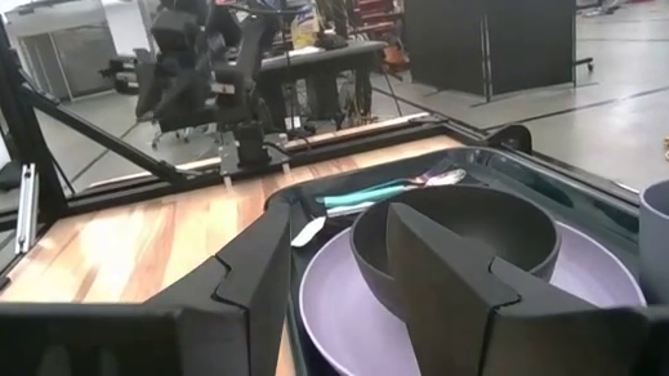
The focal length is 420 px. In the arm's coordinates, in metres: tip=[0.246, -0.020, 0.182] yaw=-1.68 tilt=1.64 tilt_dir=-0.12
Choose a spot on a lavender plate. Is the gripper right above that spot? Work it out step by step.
Lavender plate: at (358, 336)
Going straight down, the gripper lands: below the image
Gap right in the image ≈ 0.010 m
Gap up in the image ≈ 0.181 m
Image right, in the arm's axes = (cos(yaw), sin(yaw)) = (cos(-1.68), sin(-1.68)) = (-0.109, -0.994)
Image up, in the arm's axes = (-sin(yaw), cos(yaw)) = (0.994, -0.109)
Move = gap right × image right + gap up × image up = 0.010 × (-0.109, -0.994) + 0.181 × (0.994, -0.109) = (0.179, -0.030) m
New position = tip + move = (0.246, -0.020) + (0.179, -0.030) = (0.425, -0.050) m
Length of the move = √(0.179² + (-0.030)²) = 0.181 m
Lined up (within 0.02 m)? 0.181 ≥ 0.02, so no
